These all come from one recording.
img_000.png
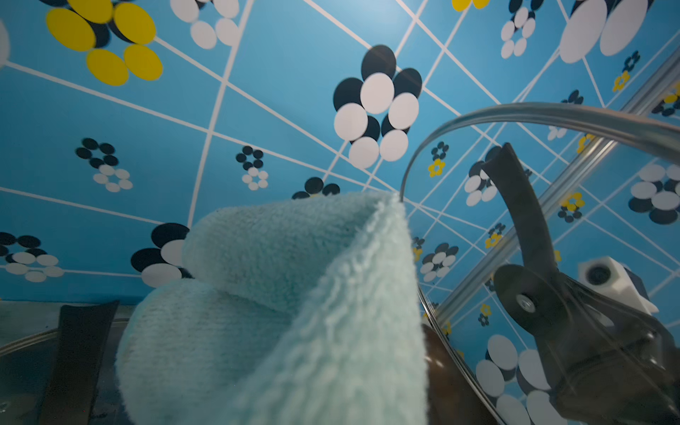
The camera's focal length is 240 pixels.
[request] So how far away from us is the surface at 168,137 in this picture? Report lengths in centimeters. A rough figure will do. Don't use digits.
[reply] thirty-one centimetres
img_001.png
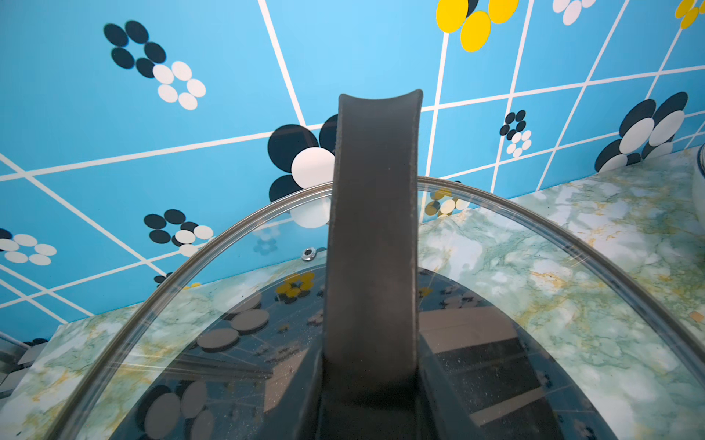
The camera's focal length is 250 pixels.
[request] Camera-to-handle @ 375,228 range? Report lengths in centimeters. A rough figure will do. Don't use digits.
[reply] ten centimetres
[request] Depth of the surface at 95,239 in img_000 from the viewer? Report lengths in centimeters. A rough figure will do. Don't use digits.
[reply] thirty-five centimetres
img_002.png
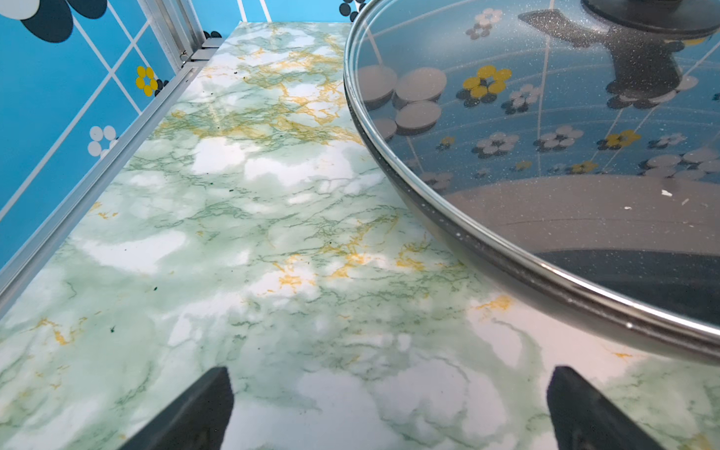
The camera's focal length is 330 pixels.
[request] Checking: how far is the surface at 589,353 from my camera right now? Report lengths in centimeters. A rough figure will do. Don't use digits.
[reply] sixteen centimetres
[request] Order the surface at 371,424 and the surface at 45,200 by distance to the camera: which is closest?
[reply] the surface at 371,424
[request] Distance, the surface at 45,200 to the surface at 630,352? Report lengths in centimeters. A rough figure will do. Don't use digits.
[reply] forty-three centimetres
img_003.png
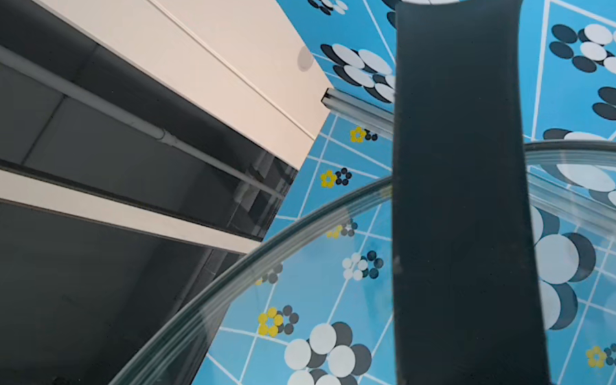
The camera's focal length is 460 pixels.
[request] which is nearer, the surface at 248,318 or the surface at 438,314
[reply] the surface at 438,314
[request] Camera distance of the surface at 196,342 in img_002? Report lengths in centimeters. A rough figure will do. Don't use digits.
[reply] nineteen centimetres
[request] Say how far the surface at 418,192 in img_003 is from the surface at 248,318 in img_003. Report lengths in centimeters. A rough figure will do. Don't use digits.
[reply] eighty-five centimetres
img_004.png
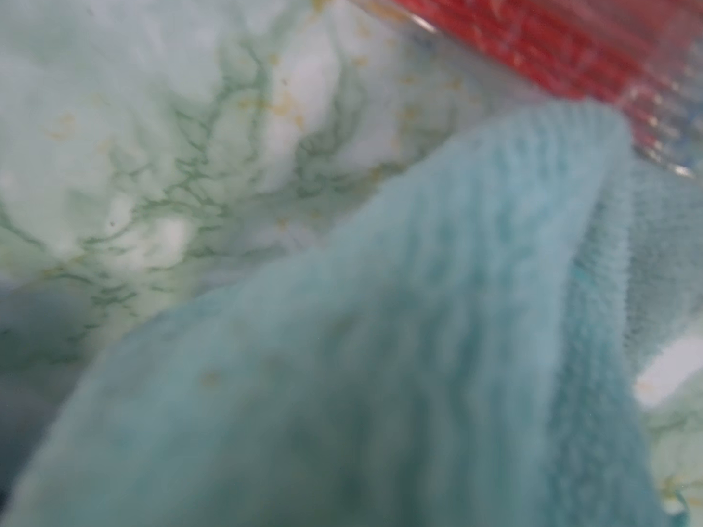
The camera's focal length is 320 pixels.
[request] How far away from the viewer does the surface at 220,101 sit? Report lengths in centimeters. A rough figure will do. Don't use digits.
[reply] nine centimetres
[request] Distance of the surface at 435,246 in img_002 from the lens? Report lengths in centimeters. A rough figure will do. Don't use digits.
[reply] twenty-one centimetres
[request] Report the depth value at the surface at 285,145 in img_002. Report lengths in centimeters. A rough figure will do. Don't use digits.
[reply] twenty-seven centimetres
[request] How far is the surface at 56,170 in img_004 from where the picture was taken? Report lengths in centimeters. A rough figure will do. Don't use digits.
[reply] ten centimetres
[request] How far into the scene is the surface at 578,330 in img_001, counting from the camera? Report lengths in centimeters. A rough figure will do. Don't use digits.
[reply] twenty-six centimetres
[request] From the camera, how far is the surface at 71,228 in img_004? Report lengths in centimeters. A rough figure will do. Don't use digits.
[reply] ten centimetres
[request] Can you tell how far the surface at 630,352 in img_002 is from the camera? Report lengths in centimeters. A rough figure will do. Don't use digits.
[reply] sixteen centimetres
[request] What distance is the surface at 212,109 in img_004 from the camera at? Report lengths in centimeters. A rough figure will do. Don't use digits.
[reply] nine centimetres
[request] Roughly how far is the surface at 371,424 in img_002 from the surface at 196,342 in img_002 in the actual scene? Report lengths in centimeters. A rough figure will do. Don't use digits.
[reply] ten centimetres
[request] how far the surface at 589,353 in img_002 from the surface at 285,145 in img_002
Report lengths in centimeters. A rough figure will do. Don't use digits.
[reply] twenty-four centimetres
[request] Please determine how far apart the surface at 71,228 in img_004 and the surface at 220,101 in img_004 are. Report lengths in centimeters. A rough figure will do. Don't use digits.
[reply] six centimetres
